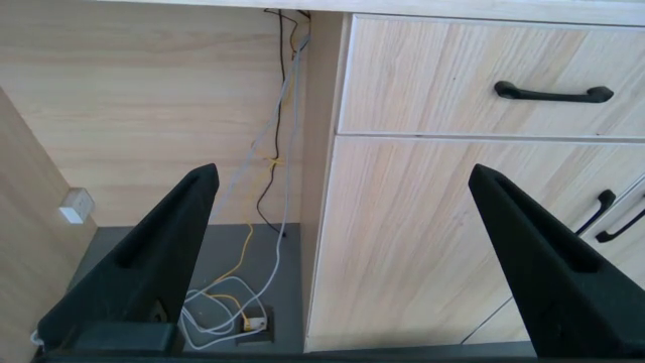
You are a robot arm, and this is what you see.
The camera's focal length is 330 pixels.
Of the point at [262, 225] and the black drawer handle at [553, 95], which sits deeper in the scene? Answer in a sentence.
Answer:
The point at [262, 225] sits farther back.
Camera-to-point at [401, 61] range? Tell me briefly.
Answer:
31.4 cm or so.
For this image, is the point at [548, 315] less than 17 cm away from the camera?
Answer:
yes
